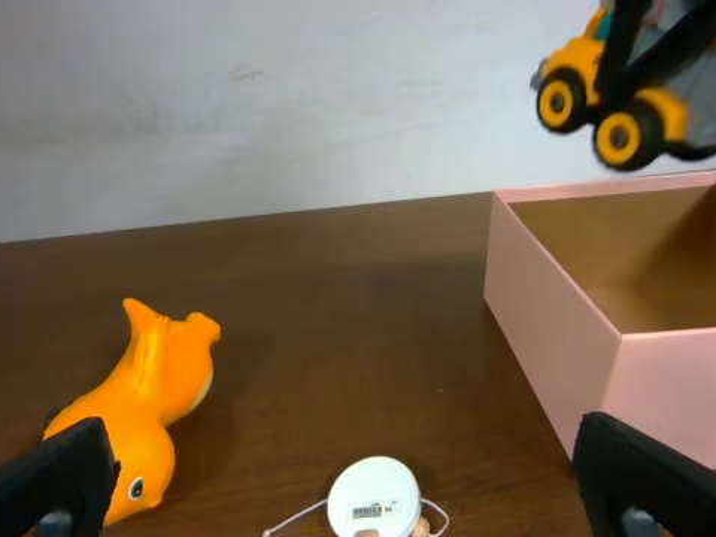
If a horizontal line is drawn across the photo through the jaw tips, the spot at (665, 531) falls below it.
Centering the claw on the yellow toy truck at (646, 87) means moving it 5 inches to the right and 2 inches up.
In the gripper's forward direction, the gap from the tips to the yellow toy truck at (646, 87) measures 6 inches.
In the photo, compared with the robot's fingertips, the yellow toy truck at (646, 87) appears higher.
